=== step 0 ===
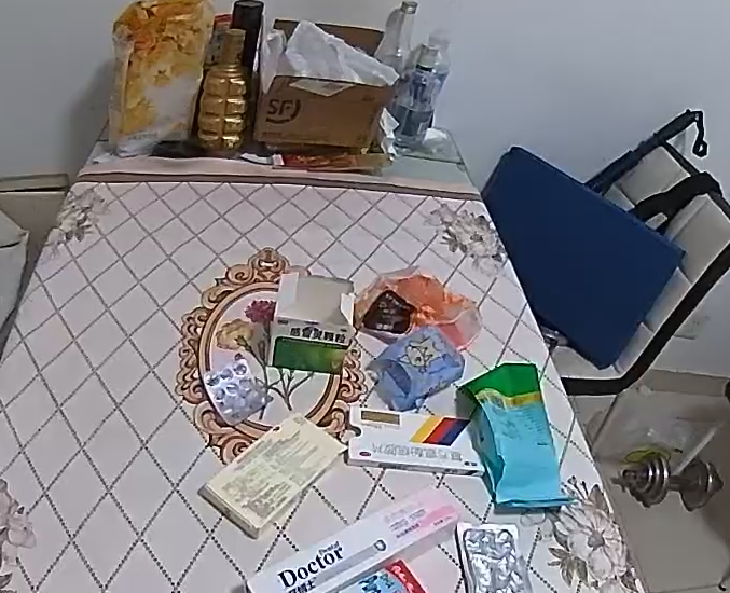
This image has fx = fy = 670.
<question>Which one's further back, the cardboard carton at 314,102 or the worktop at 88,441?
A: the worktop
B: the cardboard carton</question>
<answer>B</answer>
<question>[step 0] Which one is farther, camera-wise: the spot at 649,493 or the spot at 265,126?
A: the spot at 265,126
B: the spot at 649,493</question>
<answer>B</answer>
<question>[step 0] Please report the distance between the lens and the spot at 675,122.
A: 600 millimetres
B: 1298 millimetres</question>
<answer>B</answer>
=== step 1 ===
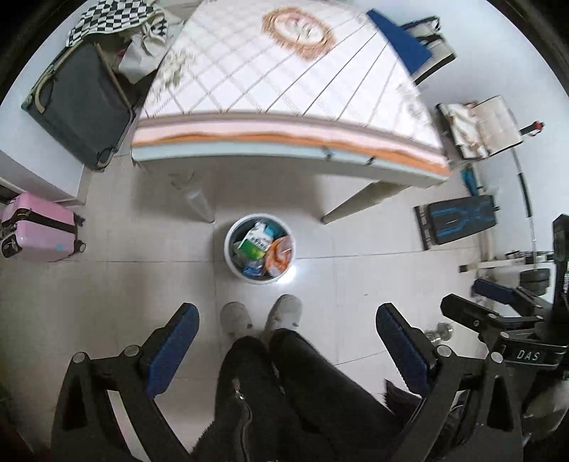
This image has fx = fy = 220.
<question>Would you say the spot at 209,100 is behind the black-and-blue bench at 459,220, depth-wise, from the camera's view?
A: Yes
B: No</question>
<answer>B</answer>
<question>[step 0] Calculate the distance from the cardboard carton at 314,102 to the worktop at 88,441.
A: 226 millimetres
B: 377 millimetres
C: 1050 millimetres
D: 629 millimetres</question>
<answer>D</answer>
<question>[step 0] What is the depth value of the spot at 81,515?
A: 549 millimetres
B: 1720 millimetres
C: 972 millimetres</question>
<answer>A</answer>
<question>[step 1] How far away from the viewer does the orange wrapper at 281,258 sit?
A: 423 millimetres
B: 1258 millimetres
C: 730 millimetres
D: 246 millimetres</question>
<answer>C</answer>
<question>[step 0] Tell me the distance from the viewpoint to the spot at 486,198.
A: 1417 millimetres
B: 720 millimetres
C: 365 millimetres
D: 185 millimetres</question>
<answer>A</answer>
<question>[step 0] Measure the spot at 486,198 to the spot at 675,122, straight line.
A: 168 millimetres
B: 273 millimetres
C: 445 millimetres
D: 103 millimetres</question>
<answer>C</answer>
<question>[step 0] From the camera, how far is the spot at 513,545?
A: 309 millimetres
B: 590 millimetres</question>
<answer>B</answer>
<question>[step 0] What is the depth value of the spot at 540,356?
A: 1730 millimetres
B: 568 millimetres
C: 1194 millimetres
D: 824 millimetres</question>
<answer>D</answer>
